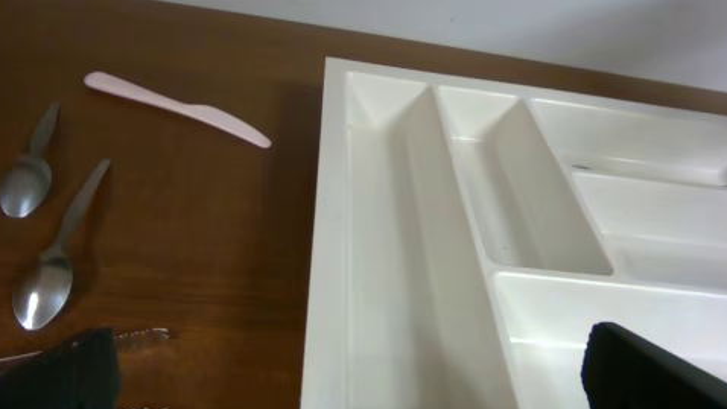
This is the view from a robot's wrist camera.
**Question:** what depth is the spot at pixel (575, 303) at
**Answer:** Estimated at 27.6 centimeters.

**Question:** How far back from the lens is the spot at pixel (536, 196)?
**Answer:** Estimated at 37.6 centimeters.

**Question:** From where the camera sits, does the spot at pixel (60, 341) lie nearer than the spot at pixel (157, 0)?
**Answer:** Yep

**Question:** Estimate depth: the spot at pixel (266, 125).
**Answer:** The spot at pixel (266, 125) sits about 41.2 centimeters away.

